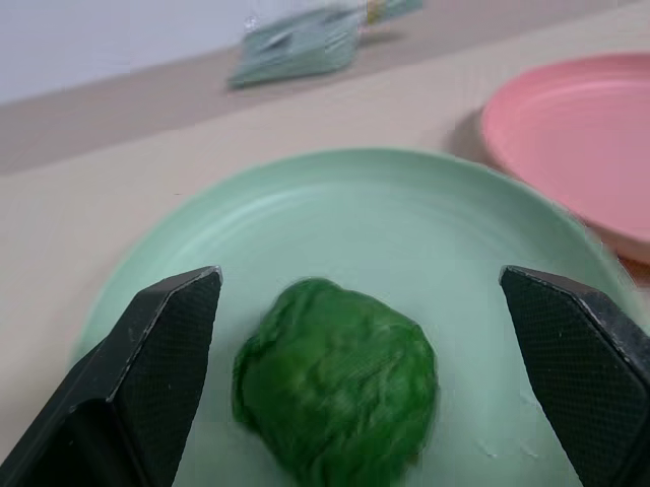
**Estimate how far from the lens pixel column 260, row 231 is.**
20.6 centimetres

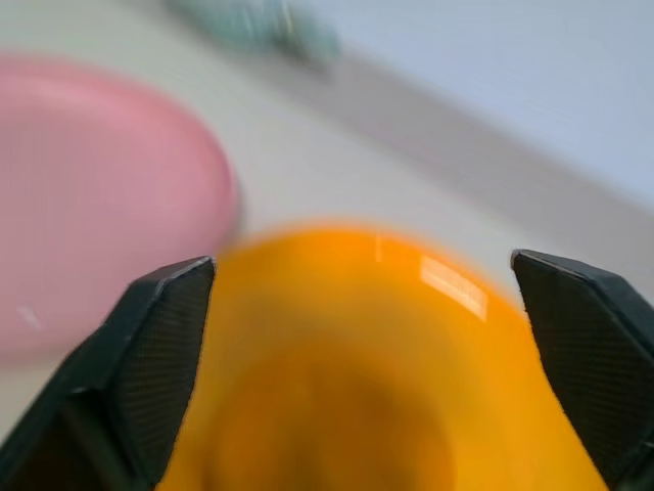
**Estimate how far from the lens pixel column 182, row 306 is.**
7.9 centimetres

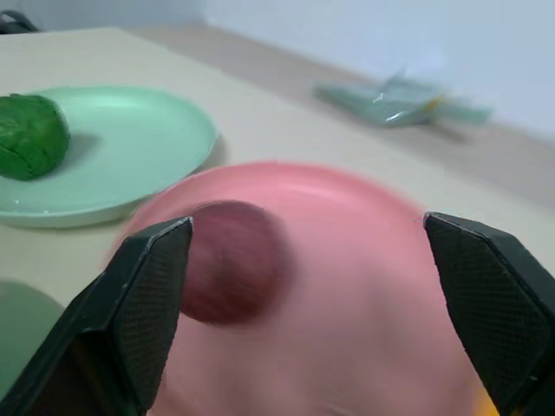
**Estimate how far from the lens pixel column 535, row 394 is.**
6.1 centimetres

